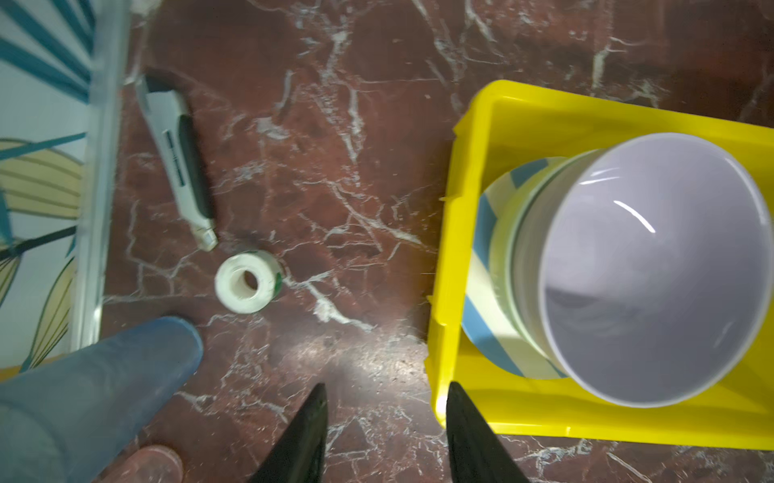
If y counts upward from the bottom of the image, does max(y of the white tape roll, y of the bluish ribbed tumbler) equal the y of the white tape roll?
yes
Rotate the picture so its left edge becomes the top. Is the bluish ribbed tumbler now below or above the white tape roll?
above
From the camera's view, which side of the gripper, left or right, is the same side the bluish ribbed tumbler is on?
left
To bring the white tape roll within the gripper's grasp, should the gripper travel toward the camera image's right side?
no
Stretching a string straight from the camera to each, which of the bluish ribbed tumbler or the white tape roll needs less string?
the bluish ribbed tumbler
